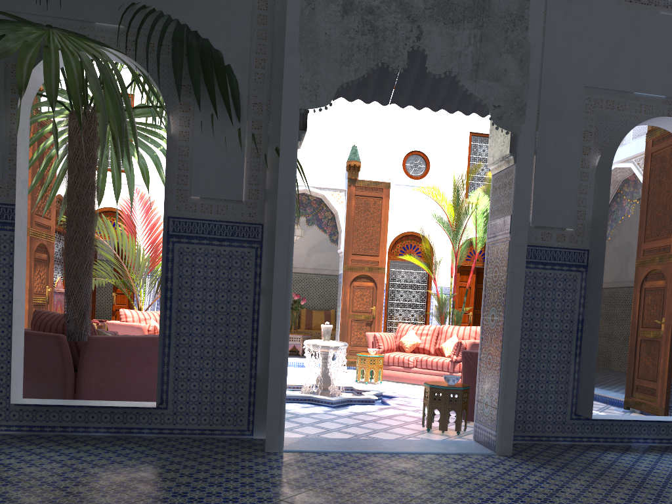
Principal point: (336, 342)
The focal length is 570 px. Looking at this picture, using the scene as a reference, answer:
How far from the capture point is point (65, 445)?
264cm

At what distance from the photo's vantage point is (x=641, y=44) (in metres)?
3.20

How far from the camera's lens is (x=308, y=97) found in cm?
265

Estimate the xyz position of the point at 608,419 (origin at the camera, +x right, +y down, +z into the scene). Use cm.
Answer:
(157, 44, 332)

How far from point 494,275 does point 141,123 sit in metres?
2.53

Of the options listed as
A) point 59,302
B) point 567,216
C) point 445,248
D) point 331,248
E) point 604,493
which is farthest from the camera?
point 331,248

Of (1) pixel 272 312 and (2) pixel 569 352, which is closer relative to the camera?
(1) pixel 272 312

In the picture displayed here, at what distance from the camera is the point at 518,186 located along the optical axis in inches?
112

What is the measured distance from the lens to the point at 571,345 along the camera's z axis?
10.7ft

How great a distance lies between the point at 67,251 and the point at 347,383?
3624mm

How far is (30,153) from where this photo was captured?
17.6 ft

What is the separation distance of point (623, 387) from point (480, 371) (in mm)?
4267

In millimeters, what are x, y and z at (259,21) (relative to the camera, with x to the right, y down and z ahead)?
(-382, -1604, 2869)

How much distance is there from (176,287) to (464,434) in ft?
6.88

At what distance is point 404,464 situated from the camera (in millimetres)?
2633

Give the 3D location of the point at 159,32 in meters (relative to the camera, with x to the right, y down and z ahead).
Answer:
(-0.86, -1.51, 2.80)

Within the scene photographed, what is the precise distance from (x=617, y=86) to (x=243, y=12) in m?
2.06

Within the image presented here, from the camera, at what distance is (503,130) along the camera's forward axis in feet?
9.58

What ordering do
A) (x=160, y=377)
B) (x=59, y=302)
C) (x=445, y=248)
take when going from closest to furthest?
(x=160, y=377), (x=59, y=302), (x=445, y=248)

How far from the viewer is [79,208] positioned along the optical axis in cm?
309

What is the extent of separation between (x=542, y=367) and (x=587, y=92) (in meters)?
1.54

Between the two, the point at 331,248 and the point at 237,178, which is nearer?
the point at 237,178
